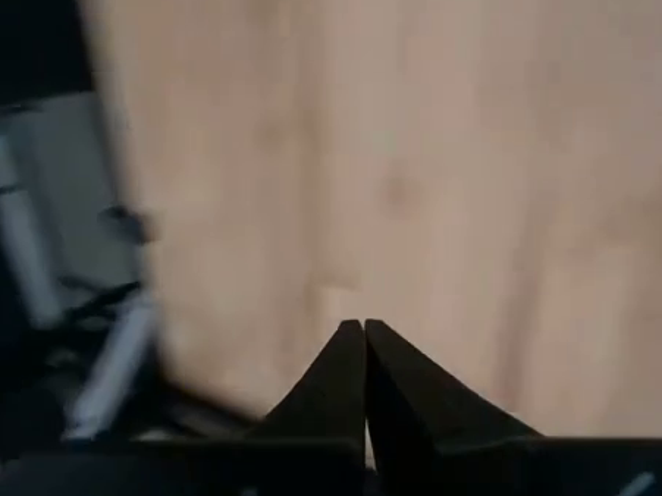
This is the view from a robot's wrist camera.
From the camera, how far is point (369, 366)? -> Approx. 8.3 cm
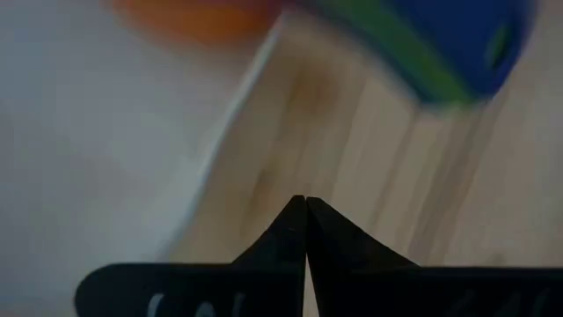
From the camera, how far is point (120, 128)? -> Approx. 11.7 cm
